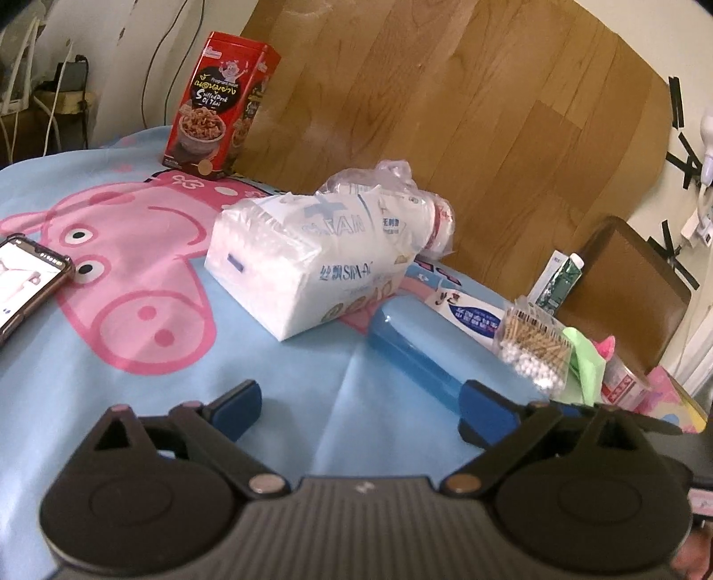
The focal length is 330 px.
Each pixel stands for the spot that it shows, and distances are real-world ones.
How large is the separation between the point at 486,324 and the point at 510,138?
323 millimetres

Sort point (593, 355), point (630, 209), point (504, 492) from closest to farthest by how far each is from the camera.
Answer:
point (504, 492)
point (593, 355)
point (630, 209)

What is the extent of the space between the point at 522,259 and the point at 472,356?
0.387 m

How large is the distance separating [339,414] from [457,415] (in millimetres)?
84

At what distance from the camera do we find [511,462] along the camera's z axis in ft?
0.212

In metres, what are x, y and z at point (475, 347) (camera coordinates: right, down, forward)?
(0.073, 0.027, 0.210)

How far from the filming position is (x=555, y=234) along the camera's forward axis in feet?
1.588

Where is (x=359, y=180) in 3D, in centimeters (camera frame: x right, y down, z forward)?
(-0.6, -15.1, 38.0)

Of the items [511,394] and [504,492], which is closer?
[504,492]

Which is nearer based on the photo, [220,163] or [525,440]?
[525,440]

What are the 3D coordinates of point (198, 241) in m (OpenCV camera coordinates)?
(-0.130, -0.051, 0.232)

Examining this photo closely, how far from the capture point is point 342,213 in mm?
195

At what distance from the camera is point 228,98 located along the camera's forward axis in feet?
1.016

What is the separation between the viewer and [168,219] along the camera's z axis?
0.237 metres

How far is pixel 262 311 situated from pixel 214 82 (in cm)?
31.0

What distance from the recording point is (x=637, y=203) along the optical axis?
41.8cm

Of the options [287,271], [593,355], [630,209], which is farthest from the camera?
[630,209]

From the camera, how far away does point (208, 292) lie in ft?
0.627

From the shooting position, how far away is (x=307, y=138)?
470mm

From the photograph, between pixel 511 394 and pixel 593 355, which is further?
pixel 593 355

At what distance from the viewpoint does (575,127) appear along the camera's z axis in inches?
15.14

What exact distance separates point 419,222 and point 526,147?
0.761 feet

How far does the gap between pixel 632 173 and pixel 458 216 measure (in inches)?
13.03
